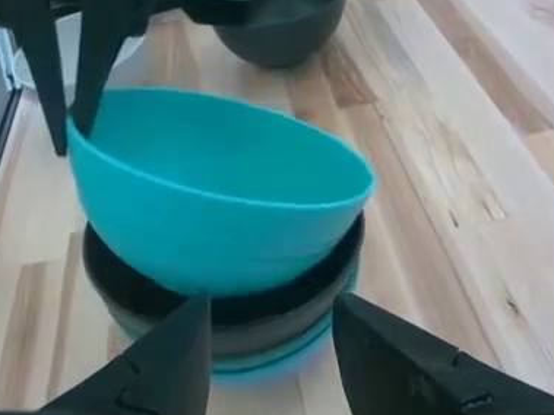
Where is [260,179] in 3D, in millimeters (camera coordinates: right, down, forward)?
(-10, -17, 287)

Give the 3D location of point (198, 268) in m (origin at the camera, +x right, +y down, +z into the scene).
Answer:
(-0.032, 0.024, 0.186)

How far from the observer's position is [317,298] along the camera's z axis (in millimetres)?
213

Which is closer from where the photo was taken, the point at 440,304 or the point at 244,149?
the point at 244,149

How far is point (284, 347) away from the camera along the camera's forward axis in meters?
0.219

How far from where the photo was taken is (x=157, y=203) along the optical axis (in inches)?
6.78

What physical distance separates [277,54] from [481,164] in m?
0.219

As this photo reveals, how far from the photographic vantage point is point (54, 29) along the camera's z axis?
192mm

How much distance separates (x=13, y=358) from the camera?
33.7 centimetres

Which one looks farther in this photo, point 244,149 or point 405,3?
point 405,3

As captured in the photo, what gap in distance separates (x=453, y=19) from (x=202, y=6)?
0.393m

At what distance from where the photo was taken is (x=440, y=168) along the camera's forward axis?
1.349 feet

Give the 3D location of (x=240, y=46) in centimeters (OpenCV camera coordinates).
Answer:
(-3.8, -16.2, 48.3)

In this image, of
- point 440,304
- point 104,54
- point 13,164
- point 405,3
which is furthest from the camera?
point 405,3

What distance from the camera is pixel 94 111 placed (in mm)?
206

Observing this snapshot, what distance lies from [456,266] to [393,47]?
0.281 m

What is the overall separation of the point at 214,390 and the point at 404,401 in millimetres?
259

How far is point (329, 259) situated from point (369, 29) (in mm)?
406

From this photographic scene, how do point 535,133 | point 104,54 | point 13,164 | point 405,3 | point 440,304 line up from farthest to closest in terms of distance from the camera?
1. point 405,3
2. point 13,164
3. point 535,133
4. point 440,304
5. point 104,54

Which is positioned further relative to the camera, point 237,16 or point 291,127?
point 291,127

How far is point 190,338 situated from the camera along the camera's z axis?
0.078m

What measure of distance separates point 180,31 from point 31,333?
0.431 meters

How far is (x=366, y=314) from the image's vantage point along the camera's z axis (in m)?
0.093
